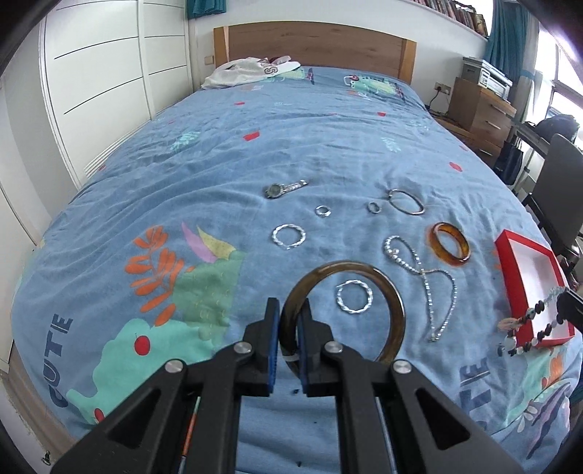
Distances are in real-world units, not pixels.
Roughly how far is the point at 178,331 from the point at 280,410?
0.423 feet

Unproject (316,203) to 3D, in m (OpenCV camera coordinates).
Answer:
(0.040, -0.061, 0.320)

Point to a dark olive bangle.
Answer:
(395,310)

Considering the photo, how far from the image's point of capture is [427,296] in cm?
22.4

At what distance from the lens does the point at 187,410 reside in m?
0.055

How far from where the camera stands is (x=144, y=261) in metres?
0.253

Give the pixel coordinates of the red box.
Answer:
(510, 270)

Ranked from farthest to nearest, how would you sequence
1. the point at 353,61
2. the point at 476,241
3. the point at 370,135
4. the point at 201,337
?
the point at 353,61, the point at 370,135, the point at 476,241, the point at 201,337

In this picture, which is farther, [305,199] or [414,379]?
[305,199]

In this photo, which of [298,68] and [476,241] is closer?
[476,241]

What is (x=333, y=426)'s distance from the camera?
14.5cm

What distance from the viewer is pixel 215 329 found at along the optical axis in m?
0.207

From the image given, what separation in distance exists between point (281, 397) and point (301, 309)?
11.7 centimetres

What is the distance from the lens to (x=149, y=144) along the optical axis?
506 millimetres

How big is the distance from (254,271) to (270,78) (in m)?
1.294

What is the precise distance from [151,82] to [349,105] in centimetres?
125.1

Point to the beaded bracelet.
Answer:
[525,335]

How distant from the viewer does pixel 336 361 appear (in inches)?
2.78

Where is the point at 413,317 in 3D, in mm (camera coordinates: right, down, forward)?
(138, 78, 210)

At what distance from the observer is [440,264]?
250 millimetres
